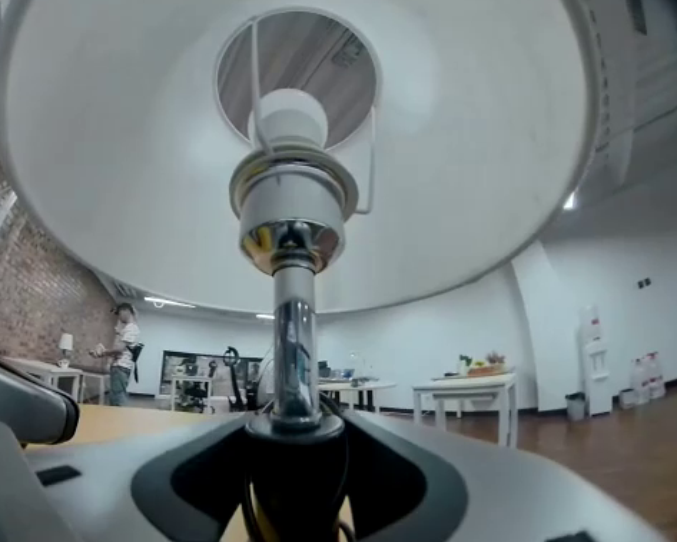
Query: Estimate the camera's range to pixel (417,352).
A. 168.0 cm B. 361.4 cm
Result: B
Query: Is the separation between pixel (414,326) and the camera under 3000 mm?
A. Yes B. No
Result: B
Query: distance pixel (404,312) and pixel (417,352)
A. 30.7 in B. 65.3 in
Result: A
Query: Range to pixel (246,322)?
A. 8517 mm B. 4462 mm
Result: B
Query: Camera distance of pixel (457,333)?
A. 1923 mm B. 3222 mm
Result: B
